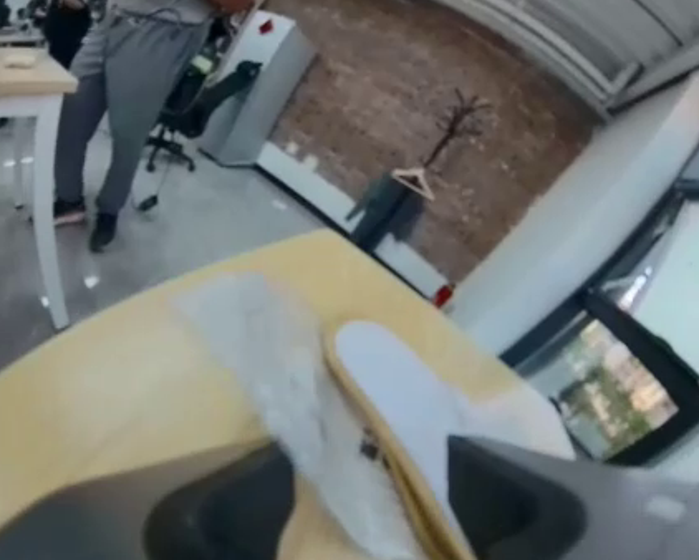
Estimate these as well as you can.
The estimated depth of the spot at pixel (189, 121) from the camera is 1.68 meters.
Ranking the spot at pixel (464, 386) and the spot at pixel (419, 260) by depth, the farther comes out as the spot at pixel (419, 260).
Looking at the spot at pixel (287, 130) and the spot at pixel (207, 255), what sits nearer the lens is the spot at pixel (207, 255).
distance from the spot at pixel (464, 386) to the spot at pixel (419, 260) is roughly 2.23 meters
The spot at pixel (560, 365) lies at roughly 1.07 meters from the camera.
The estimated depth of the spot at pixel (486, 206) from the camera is 2.07 meters.
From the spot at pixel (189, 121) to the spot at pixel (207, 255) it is 1.27 meters.
